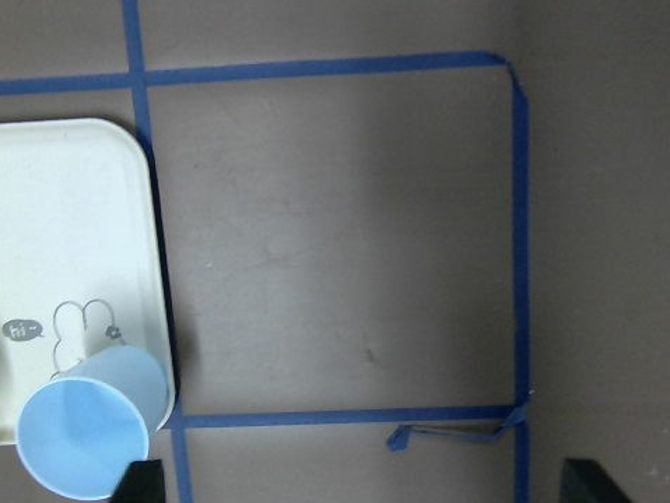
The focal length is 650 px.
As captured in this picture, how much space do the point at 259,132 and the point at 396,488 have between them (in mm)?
267

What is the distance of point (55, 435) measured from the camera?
0.388m

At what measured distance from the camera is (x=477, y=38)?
39.6cm

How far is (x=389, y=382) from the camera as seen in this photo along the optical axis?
44.8 cm

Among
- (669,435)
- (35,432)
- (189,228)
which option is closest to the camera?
(35,432)

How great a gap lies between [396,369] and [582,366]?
0.126 metres

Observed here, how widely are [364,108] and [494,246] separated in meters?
0.124

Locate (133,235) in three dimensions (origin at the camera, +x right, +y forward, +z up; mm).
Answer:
(-133, 424, 11)

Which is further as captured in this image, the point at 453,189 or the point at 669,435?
the point at 669,435

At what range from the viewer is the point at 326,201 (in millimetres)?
420

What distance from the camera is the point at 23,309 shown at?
1.434 ft

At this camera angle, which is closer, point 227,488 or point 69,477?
point 69,477

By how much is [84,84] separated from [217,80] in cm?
8.5

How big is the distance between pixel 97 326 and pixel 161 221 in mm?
87

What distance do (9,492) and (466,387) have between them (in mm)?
338

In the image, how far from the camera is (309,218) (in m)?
0.422

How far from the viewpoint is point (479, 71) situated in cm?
40.1

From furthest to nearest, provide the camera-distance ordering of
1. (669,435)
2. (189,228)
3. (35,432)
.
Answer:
(669,435) → (189,228) → (35,432)

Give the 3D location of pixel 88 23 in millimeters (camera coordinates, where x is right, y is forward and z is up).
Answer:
(-153, 395, 142)

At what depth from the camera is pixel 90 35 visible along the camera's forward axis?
0.397 metres

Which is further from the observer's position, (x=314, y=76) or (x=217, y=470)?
(x=217, y=470)

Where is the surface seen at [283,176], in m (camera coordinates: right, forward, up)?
(-0.033, 0.416, 0.048)

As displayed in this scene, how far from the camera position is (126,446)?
40.5 cm
